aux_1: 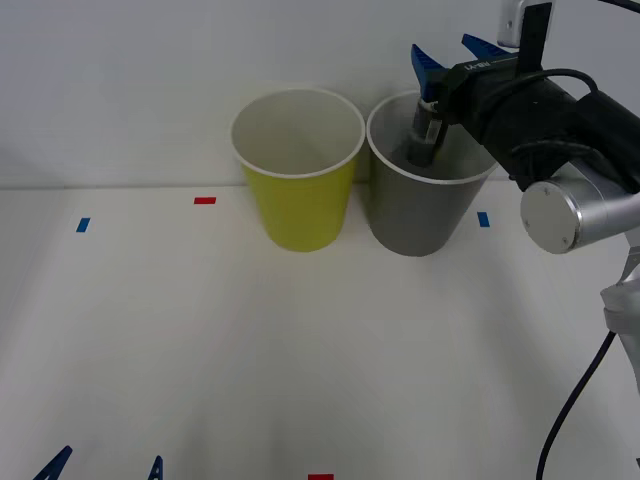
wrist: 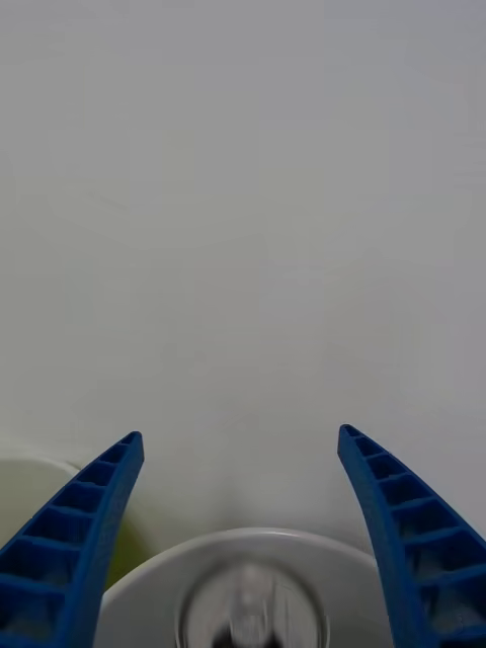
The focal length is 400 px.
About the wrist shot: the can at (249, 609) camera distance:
9.2 in
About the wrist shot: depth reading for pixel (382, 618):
8.5 in
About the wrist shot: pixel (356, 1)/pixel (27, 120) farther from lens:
pixel (27, 120)
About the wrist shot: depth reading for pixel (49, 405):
11.1 in
